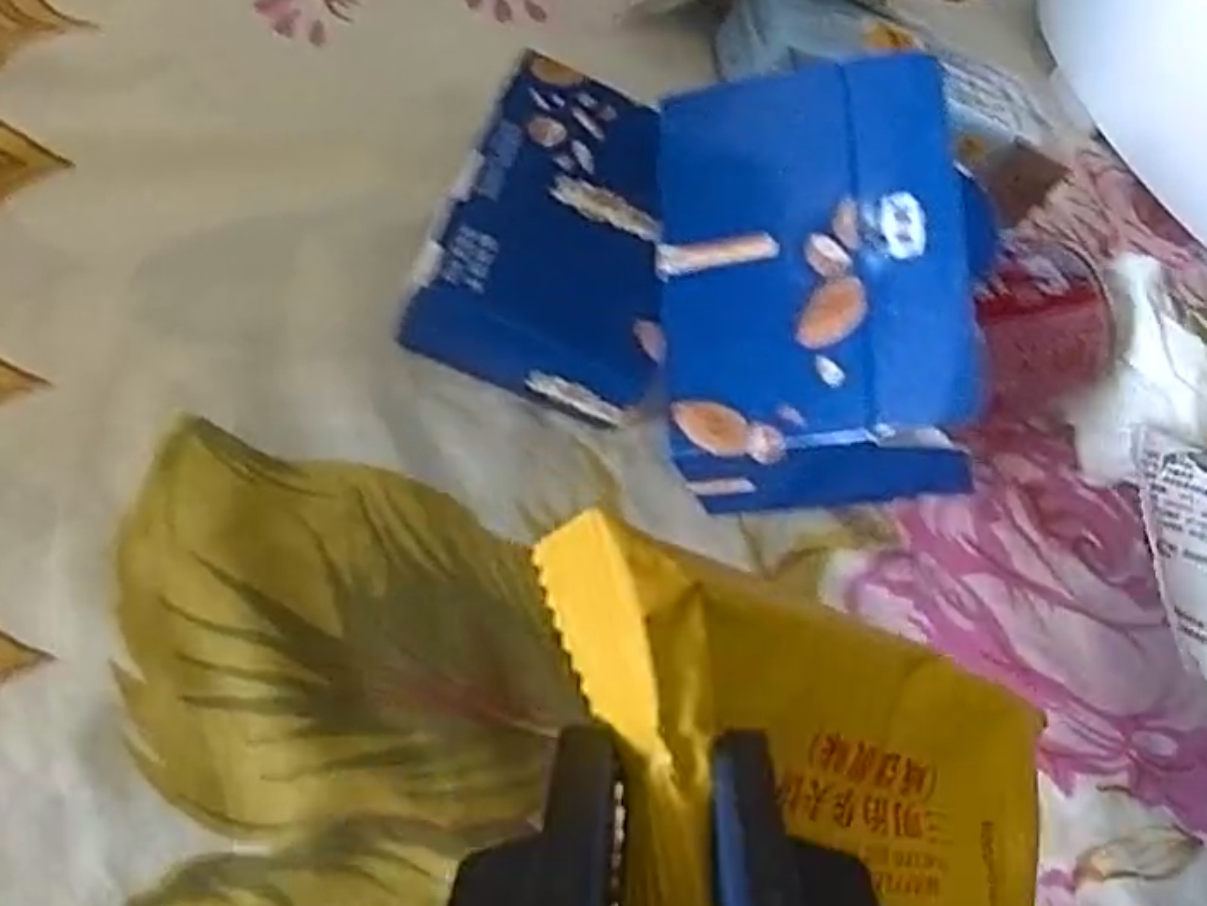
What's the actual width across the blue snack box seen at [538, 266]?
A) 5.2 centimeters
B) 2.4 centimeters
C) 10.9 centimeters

A

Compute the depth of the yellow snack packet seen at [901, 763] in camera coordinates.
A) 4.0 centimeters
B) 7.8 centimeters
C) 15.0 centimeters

C

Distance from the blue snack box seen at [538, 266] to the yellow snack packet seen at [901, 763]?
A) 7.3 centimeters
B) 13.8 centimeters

B

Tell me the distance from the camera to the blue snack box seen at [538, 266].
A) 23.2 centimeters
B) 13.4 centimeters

A

